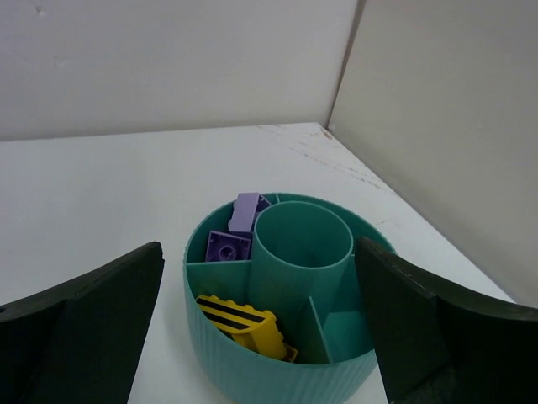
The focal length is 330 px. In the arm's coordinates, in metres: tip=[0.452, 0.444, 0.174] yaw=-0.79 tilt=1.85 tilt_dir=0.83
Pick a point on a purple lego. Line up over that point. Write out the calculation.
Purple lego: pixel (249, 204)
Where the gripper would land: (243, 334)
Offset right in the picture ≈ -0.004 m
Offset up in the picture ≈ 0.094 m
Picture right, in the arm's axes = (cos(yaw), sin(yaw)) = (cos(-0.79), sin(-0.79)) = (0.704, -0.710)
Picture up, in the arm's axes = (-sin(yaw), cos(yaw)) = (0.710, 0.704)
Move = offset right × picture right + offset up × picture up = -0.004 × (0.704, -0.710) + 0.094 × (0.710, 0.704) = (0.064, 0.069) m
Target = tip + move = (0.452, 0.444) + (0.064, 0.069) = (0.516, 0.513) m
Distance to move = √(0.064² + 0.069²) = 0.094 m
Lined up before moving (within 0.02 m)? 0.094 ≥ 0.02, so no
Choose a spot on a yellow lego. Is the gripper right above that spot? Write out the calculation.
Yellow lego: pixel (250, 327)
Where the gripper would land: (243, 334)
Offset right in the picture ≈ 0.004 m
Offset up in the picture ≈ 0.004 m
Picture right, in the arm's axes = (cos(yaw), sin(yaw)) = (cos(-0.79), sin(-0.79)) = (0.704, -0.710)
Picture up, in the arm's axes = (-sin(yaw), cos(yaw)) = (0.710, 0.704)
Move = offset right × picture right + offset up × picture up = 0.004 × (0.704, -0.710) + 0.004 × (0.710, 0.704) = (0.006, 0.000) m
Target = tip + move = (0.452, 0.444) + (0.006, 0.000) = (0.458, 0.444) m
Distance to move = √(0.006² + 0.000²) = 0.006 m
Lined up (within 0.02 m)? 0.006 < 0.02, so yes
